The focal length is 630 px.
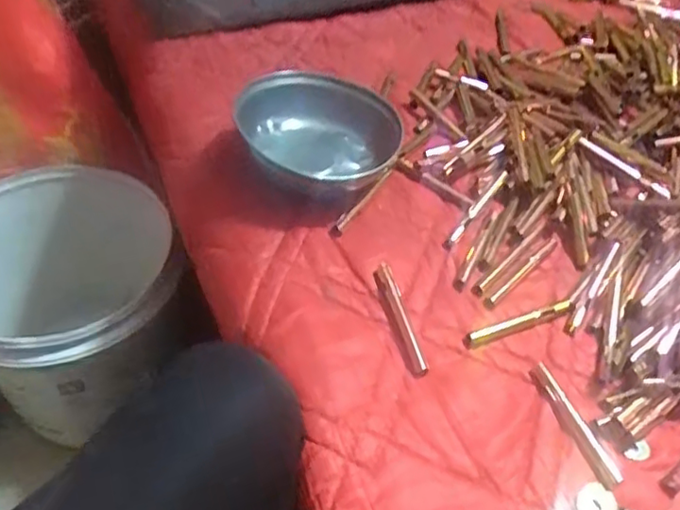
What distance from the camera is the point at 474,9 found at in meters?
0.820

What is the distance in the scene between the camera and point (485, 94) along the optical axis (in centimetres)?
61.2

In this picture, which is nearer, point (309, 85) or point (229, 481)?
point (229, 481)

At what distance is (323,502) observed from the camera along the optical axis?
1.208ft

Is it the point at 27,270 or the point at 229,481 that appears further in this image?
the point at 27,270

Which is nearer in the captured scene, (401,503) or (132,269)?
(401,503)

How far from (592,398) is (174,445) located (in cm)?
27.6

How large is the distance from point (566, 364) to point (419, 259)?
0.436ft

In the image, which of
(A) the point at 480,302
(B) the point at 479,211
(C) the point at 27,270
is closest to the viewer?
(A) the point at 480,302

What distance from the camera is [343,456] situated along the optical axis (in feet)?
1.250

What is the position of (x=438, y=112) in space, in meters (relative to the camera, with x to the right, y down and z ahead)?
(0.095, -0.137, 0.607)

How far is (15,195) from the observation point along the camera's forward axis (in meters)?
0.750

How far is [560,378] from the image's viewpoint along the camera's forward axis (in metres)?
0.436

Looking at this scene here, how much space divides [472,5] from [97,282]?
602mm

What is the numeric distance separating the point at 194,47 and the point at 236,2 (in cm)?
6.8

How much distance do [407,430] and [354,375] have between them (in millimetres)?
49

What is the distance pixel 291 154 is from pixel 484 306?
216 mm

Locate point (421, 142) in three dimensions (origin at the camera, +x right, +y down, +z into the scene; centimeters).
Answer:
(7.5, -10.3, 57.7)

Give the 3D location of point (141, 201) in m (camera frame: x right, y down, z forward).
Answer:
(-0.266, -0.071, 0.840)

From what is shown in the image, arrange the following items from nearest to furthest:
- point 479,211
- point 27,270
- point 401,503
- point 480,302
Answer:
point 401,503
point 480,302
point 479,211
point 27,270

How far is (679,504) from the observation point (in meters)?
0.381

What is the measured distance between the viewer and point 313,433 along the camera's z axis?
390mm

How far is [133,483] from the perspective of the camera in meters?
0.350
